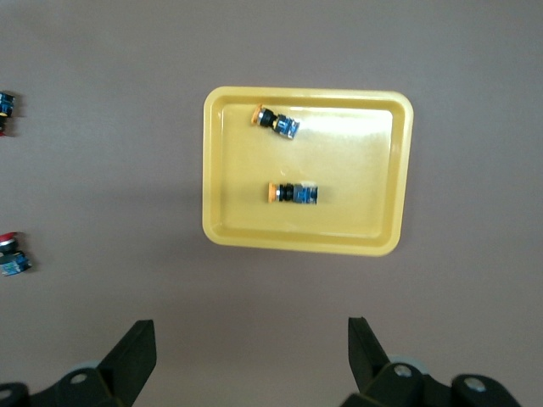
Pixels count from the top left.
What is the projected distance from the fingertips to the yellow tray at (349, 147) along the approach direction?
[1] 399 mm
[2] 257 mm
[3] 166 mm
1
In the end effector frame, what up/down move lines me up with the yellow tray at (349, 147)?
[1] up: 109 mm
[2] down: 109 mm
1
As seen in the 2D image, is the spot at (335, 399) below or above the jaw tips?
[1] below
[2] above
1
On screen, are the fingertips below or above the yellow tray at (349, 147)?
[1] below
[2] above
1
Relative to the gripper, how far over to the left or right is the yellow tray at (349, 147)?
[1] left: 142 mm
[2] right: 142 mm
2
